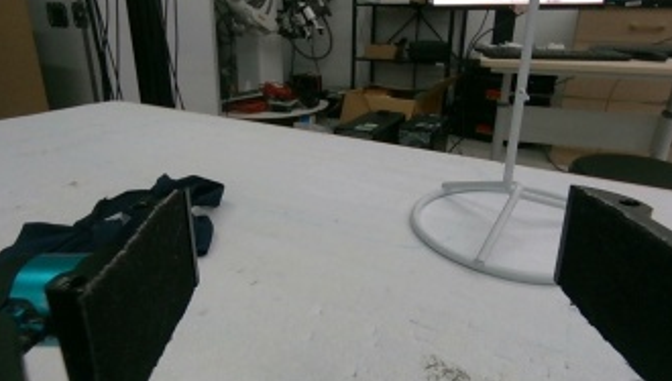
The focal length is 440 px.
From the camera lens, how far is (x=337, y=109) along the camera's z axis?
3.40 m

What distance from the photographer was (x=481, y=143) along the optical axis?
261.9 cm

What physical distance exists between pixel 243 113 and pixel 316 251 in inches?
111.79

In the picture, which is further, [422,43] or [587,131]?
[422,43]

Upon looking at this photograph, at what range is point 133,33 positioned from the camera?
1.34 meters

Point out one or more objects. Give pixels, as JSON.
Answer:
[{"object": "bow tie", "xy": [194, 198]}, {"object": "stand", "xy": [489, 225]}]

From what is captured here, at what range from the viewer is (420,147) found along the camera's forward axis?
1.86 m

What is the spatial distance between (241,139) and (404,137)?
4.719 ft

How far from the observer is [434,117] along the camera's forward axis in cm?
201.6

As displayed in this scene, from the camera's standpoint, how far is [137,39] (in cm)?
133.6

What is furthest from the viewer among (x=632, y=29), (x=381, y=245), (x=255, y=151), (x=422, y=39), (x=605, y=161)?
(x=422, y=39)

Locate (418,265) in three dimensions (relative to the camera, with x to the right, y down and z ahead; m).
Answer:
(0.047, 0.043, 0.254)

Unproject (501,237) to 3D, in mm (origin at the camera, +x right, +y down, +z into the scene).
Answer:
(105, 30, 283)

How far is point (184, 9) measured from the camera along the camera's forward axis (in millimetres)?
2358

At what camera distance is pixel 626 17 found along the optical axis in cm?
207.5

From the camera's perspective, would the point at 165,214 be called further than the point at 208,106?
No

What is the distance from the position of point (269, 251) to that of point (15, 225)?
17.9 centimetres

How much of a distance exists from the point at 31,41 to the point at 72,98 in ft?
1.36
